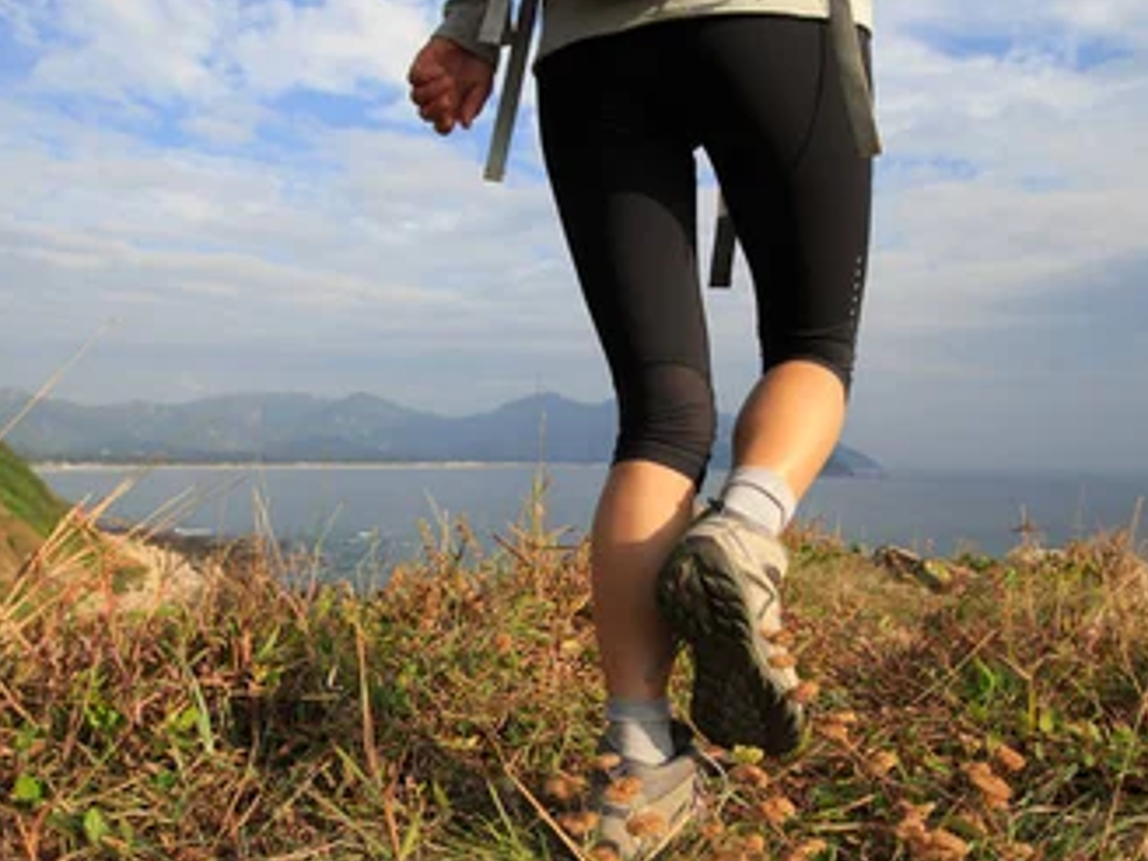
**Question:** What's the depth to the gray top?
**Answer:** 1.28 m.

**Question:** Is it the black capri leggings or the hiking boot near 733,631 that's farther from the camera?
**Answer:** The black capri leggings.

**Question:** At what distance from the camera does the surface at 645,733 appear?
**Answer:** 1.25 m.

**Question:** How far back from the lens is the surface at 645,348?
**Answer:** 1.32 m.

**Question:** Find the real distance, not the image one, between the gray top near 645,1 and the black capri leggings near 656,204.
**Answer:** 0.21 m.

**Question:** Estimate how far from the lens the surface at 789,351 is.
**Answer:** 1.34 m.

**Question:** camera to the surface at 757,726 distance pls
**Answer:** 1.19 m.

